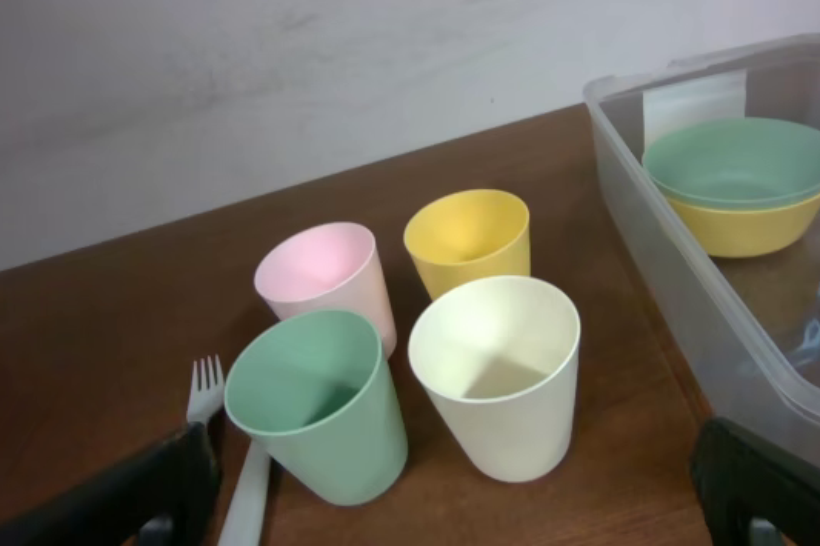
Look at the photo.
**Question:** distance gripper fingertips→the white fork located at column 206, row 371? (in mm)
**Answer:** 341 mm

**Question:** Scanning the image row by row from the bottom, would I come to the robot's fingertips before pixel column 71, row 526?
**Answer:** No

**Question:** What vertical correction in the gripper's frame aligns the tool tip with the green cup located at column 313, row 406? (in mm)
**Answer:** 127 mm down

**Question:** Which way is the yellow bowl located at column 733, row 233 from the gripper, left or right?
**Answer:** Right

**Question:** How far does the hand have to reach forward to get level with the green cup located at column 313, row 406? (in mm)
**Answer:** 155 mm

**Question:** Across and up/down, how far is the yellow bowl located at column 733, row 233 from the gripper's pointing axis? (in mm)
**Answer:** 179 mm right, 50 mm down

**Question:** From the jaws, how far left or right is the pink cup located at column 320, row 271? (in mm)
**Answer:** 96 mm left

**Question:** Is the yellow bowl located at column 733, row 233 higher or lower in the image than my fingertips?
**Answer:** Higher

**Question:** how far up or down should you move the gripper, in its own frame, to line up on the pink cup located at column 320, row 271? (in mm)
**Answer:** 78 mm down

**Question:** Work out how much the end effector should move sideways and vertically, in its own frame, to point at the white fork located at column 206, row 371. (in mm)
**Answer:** 192 mm left, 161 mm down

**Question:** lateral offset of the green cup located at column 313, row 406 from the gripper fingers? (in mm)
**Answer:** 86 mm left

